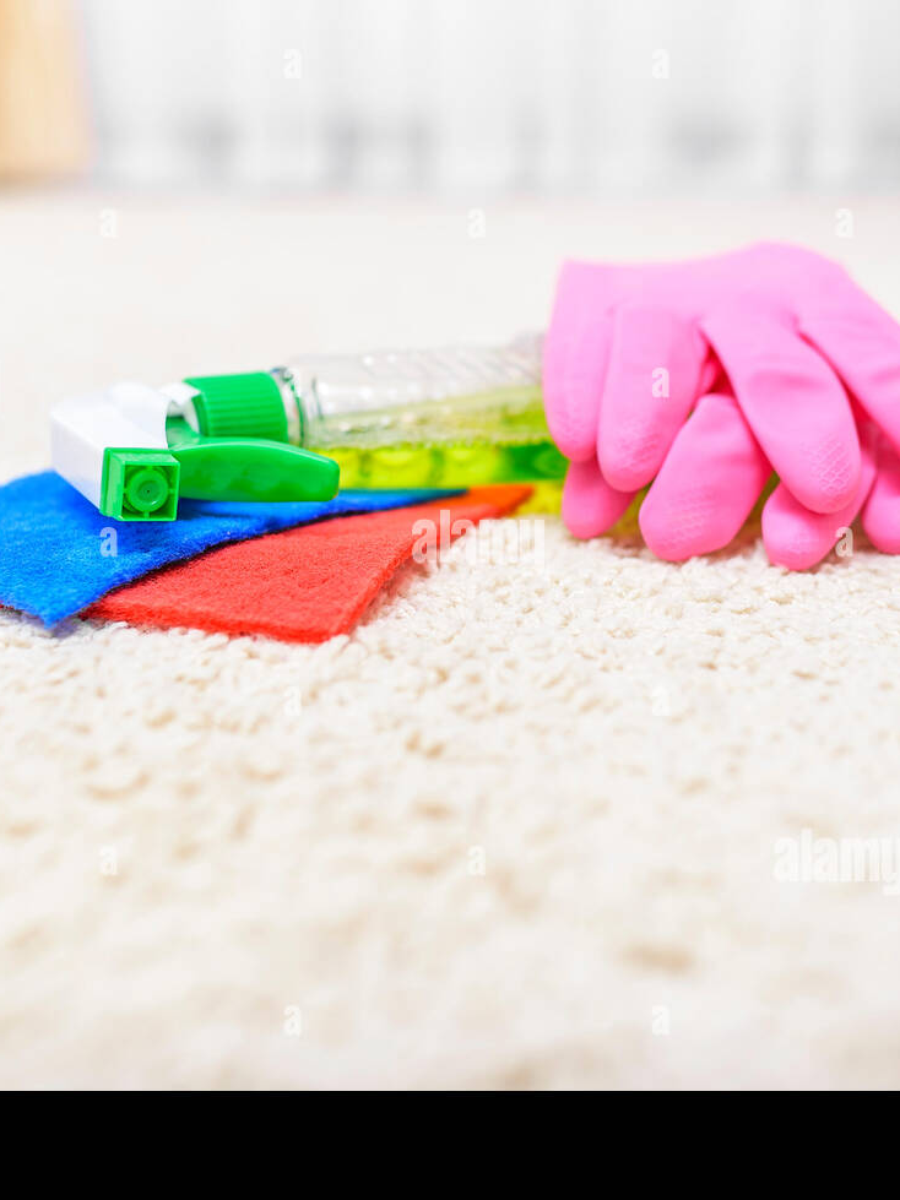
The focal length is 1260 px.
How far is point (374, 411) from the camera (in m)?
0.69
